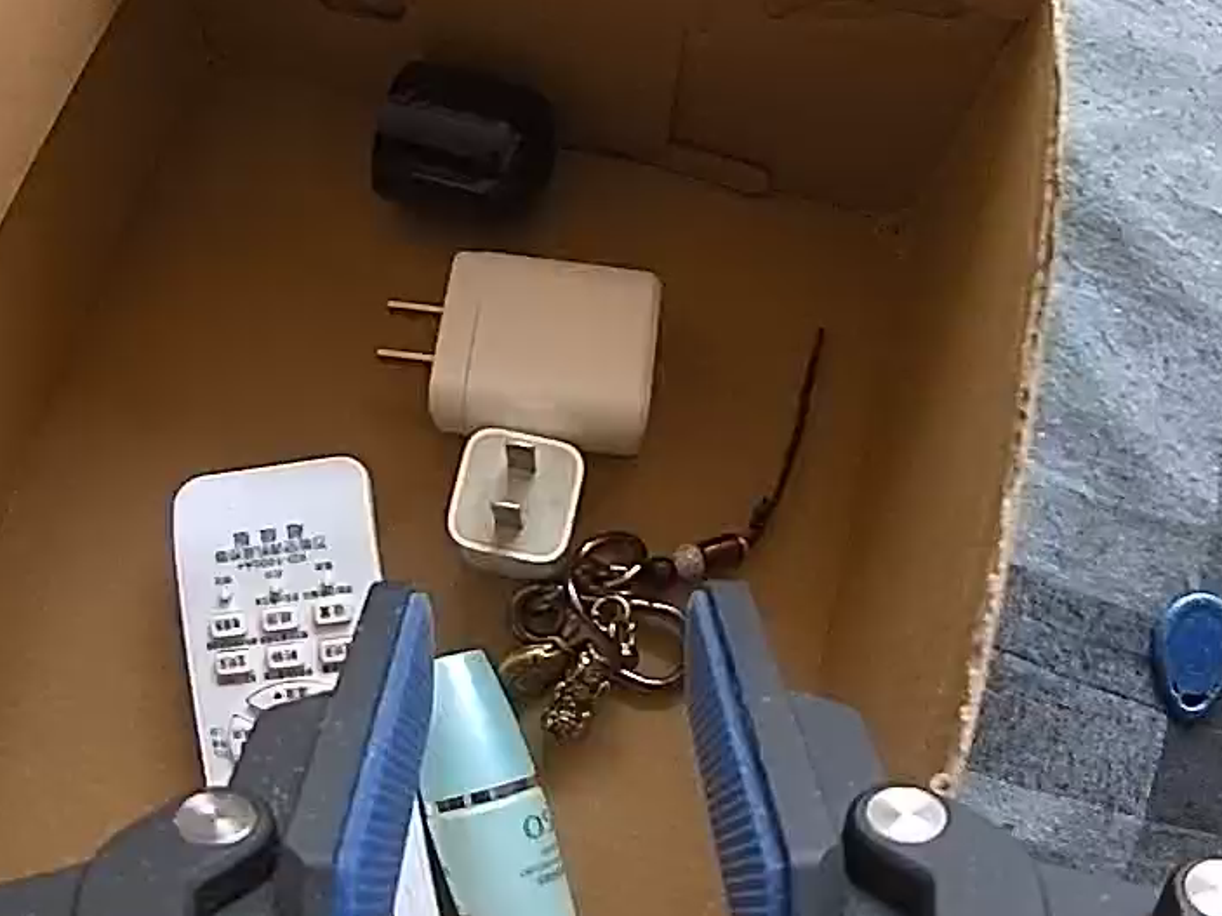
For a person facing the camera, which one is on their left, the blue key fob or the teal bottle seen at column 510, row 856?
The blue key fob
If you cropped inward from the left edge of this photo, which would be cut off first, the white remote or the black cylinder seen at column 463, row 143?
The white remote
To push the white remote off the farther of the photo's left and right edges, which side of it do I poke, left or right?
Left
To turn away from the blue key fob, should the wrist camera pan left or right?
Left
